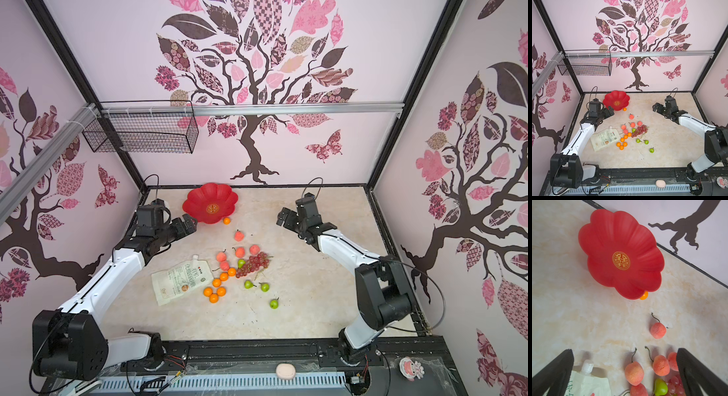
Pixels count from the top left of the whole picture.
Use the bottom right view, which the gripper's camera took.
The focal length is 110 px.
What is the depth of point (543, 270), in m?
0.242
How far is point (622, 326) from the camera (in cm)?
28.8
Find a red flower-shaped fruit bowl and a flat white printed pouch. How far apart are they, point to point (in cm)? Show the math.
Red flower-shaped fruit bowl: at (606, 233), depth: about 32.6 cm
Flat white printed pouch: at (587, 383), depth: about 20.9 cm
Difference in the image plane: about 32.6 cm
Depth difference = 32.6 - 20.9 = 11.7 cm
Total distance = sqrt(difference in the image plane^2 + depth difference^2) = sqrt(32.6^2 + 11.7^2) = 34.6 cm
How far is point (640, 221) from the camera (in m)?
0.419
